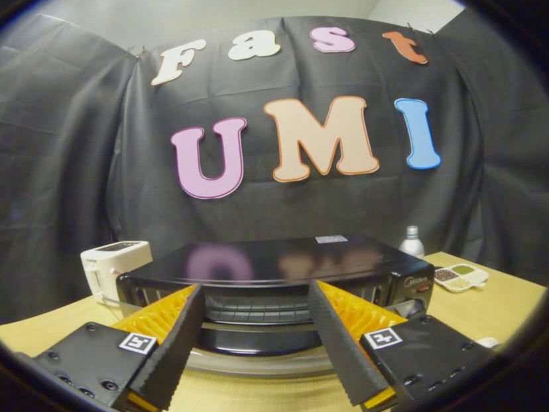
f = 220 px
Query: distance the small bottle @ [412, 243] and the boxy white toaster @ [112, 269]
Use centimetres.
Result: 65.8
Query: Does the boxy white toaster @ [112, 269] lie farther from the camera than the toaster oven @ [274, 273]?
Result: yes
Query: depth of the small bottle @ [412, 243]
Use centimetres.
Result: 39.7
